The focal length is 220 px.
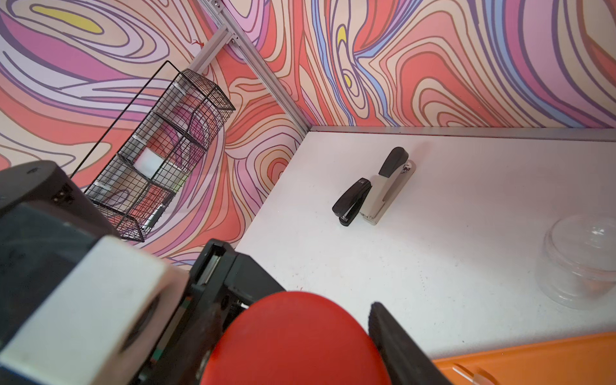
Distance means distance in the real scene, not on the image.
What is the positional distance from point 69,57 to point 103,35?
81mm

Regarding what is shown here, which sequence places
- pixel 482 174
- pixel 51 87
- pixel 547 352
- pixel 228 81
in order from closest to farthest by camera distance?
pixel 547 352
pixel 482 174
pixel 51 87
pixel 228 81

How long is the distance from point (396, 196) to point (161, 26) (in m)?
0.67

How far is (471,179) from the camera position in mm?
396

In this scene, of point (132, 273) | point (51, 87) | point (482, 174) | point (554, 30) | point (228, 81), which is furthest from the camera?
point (228, 81)

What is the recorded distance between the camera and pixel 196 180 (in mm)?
643

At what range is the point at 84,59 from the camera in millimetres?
444

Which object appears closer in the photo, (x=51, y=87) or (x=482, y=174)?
(x=482, y=174)

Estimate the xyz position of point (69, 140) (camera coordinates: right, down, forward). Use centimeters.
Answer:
(-52.5, -10.6, 45.1)

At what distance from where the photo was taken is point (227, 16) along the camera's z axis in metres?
0.58

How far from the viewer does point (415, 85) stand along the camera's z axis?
462 millimetres

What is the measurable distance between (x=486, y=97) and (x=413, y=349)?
19.22 inches

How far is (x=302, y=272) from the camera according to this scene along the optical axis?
1.628 ft

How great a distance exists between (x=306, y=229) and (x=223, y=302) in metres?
0.43

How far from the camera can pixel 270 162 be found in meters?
0.79

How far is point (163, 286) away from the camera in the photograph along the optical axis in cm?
6.4

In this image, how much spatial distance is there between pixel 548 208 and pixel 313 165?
491mm

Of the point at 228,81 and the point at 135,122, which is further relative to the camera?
the point at 228,81

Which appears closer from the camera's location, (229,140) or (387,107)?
(387,107)

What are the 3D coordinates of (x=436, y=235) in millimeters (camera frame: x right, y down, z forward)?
(218, 69, 381)

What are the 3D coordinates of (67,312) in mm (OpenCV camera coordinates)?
(-61, 28, 52)

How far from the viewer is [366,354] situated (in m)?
0.08

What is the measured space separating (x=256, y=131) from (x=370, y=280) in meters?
0.55
